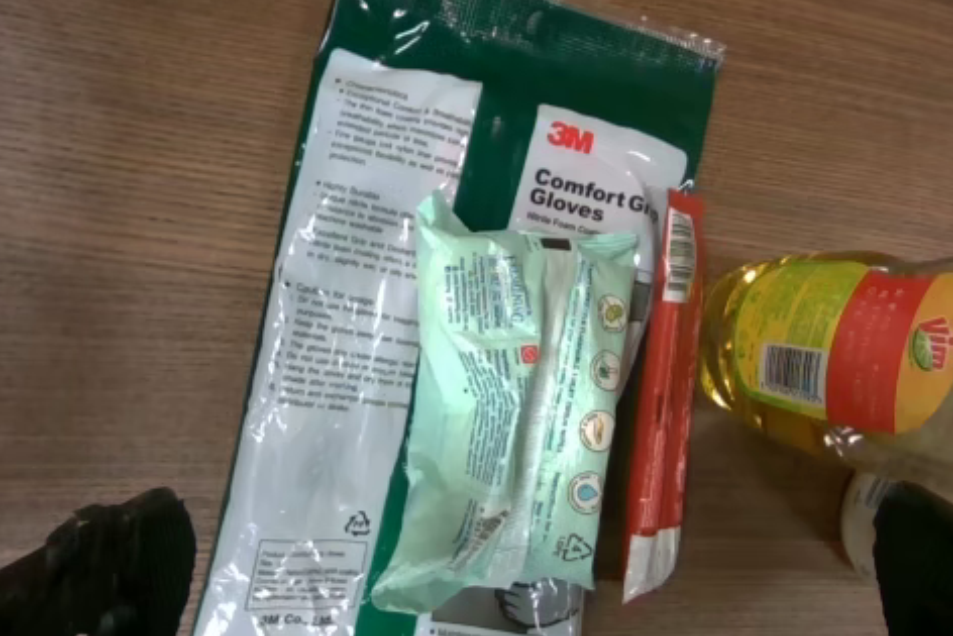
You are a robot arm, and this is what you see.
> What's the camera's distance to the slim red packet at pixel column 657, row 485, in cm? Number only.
23.1
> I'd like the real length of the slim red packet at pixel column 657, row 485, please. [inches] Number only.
5.6
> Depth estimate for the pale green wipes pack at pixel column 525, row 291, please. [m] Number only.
0.195
